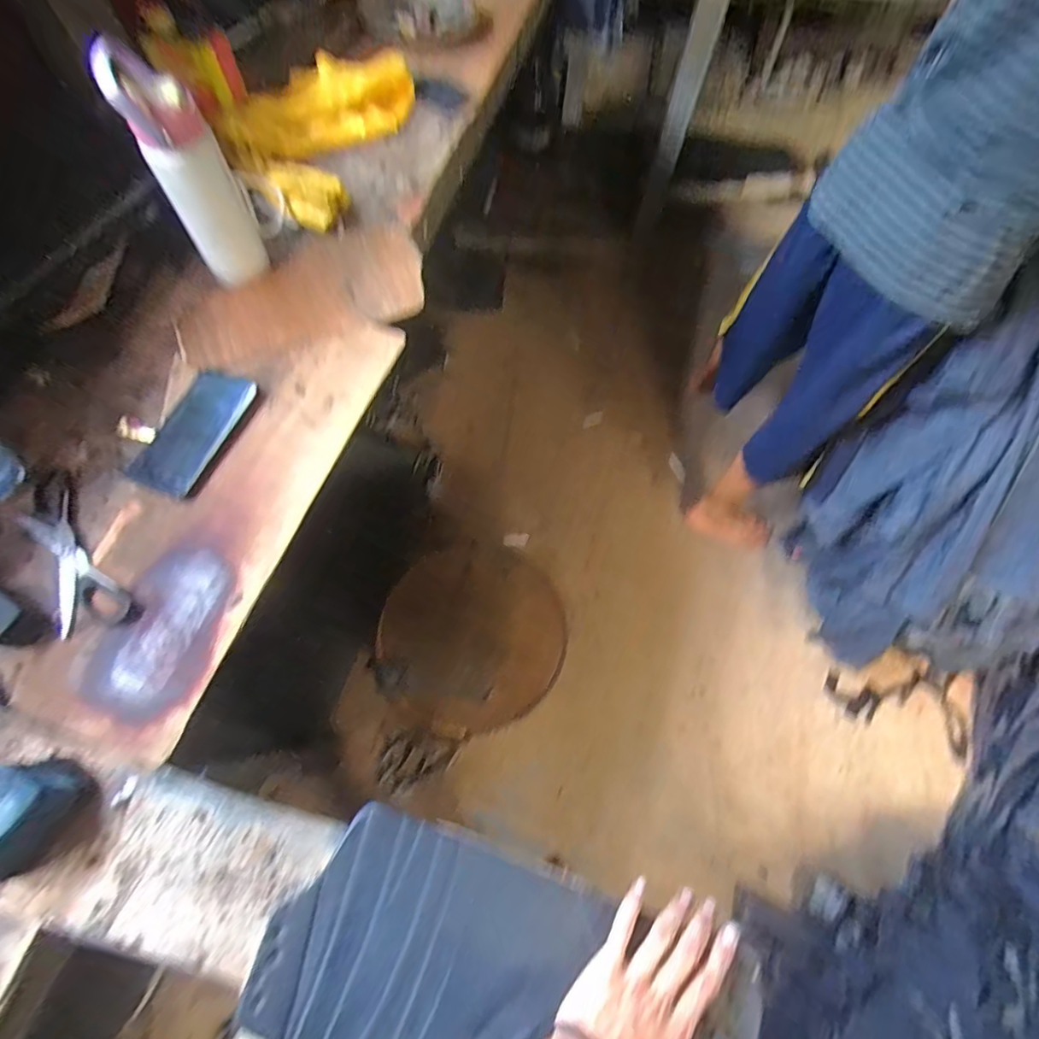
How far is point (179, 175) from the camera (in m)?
0.594
